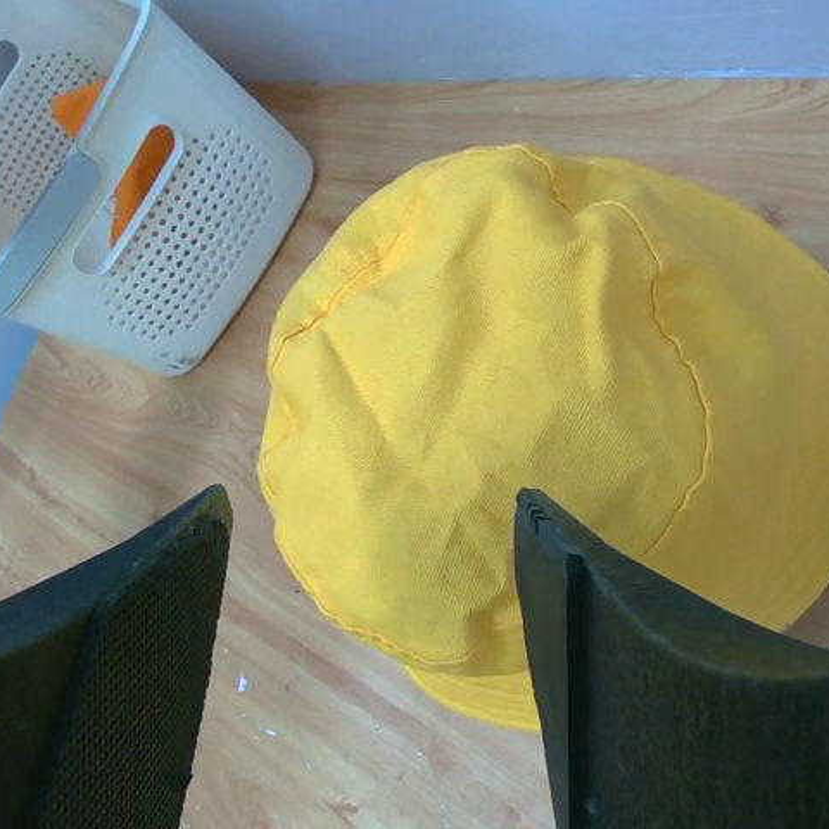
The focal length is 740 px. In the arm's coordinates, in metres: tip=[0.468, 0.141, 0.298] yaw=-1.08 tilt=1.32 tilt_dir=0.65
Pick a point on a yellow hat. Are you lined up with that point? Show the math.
Yellow hat: at (577, 380)
Spot straight below the gripper: (476, 551)
Offset right in the image ≈ 0.033 m
Offset up in the image ≈ 0.036 m
Image right, in the arm's axes = (cos(yaw), sin(yaw)) = (cos(-1.08), sin(-1.08)) = (0.471, -0.882)
Image up, in the arm's axes = (-sin(yaw), cos(yaw)) = (0.882, 0.471)
Move = offset right · image right + offset up · image up = 0.033 · (0.471, -0.882) + 0.036 · (0.882, 0.471) = (0.047, -0.012) m
Goal = tip + move = (0.468, 0.141) + (0.047, -0.012) = (0.515, 0.129) m
Length of the move = √(0.047² + (-0.012)²) = 0.049 m
Lined up (within 0.02 m)? 0.049 ≥ 0.02, so no
